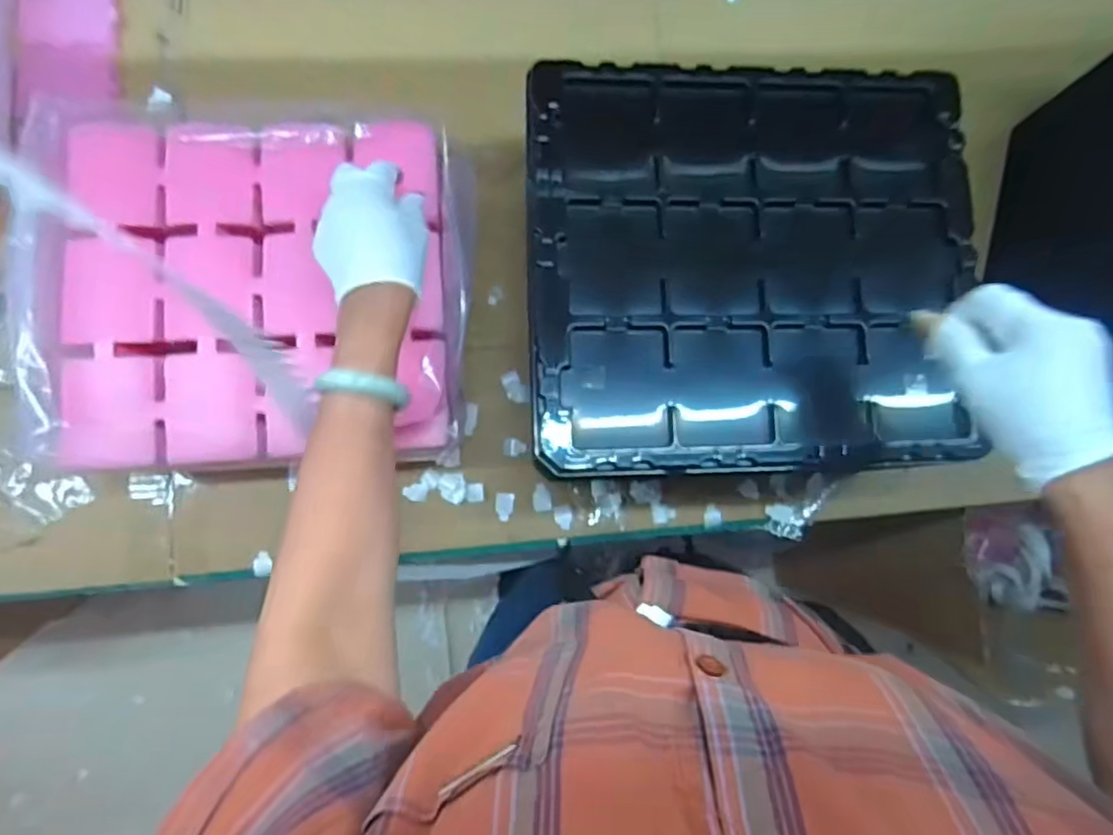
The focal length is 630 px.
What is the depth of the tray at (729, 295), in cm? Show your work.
Edge pixels: (527, 263), (977, 263)
Actual size ≈ 36.4 cm
Apparent size = 977 - 527 = 450 px
Distance = focal length · actual size / apparent size = 630 · 36.4 / 450 = 51.0 cm
